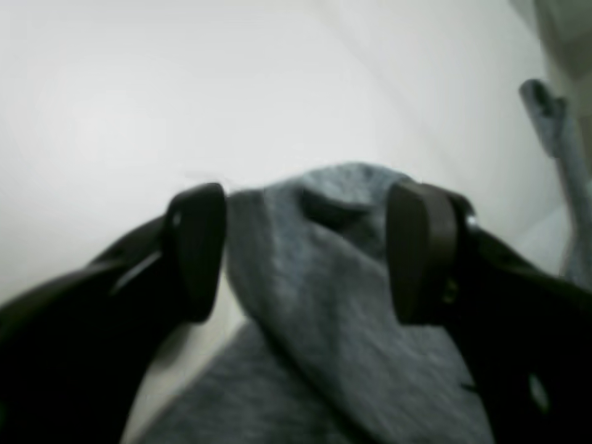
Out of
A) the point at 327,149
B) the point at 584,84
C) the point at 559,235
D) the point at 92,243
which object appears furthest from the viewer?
the point at 584,84

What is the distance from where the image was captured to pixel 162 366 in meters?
0.121

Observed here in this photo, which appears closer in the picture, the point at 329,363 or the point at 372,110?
the point at 329,363

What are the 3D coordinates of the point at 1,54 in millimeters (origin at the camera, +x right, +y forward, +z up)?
(-96, 113, 55)

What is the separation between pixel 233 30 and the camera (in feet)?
0.550

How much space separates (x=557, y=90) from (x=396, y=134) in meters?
0.454

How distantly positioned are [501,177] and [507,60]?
173 mm

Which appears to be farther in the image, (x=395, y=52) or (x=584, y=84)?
(x=584, y=84)

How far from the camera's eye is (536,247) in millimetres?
336

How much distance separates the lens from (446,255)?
0.077 metres

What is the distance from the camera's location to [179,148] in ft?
0.462

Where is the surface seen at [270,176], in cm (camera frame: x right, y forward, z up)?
(-1.2, 16.0, 2.2)

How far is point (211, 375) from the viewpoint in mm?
129

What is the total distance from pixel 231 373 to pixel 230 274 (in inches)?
1.55

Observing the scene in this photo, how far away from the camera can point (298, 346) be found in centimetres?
14.0

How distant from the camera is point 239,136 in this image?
0.158 m

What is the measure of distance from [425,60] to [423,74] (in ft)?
0.051

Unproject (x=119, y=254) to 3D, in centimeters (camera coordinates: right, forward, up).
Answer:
(-3.9, 7.6, -0.7)

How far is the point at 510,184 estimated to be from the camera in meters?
0.326

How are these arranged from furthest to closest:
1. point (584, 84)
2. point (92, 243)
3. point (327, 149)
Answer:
point (584, 84) > point (327, 149) > point (92, 243)

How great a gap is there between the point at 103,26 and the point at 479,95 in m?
0.322

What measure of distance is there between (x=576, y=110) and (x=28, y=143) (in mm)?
729

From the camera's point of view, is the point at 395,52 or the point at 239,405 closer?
the point at 239,405
